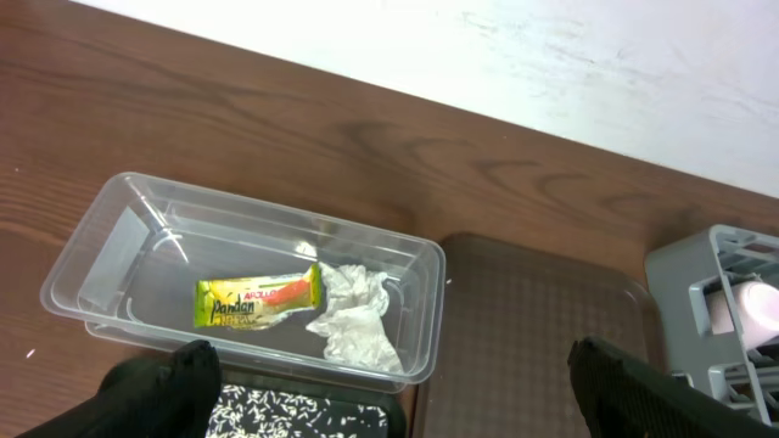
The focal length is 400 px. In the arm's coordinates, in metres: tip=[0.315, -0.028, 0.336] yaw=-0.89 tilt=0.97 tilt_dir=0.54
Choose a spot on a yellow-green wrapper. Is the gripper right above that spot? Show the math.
Yellow-green wrapper: at (247, 303)
Where the gripper would land: (314, 414)
Error right in the picture ≈ -0.081 m
Error up in the picture ≈ 0.103 m
Picture right, in the arm's axes = (cos(yaw), sin(yaw)) = (cos(-0.89), sin(-0.89)) = (0.629, -0.777)
Picture up, in the arm's axes = (-sin(yaw), cos(yaw)) = (0.777, 0.629)
Move = error right × picture right + error up × picture up = -0.081 × (0.629, -0.777) + 0.103 × (0.777, 0.629) = (0.029, 0.128) m
Goal = tip + move = (0.315, -0.028) + (0.029, 0.128) = (0.344, 0.100) m
Distance to move = √(0.029² + 0.128²) = 0.131 m
Lined up (within 0.02 m)? 0.131 ≥ 0.02, so no
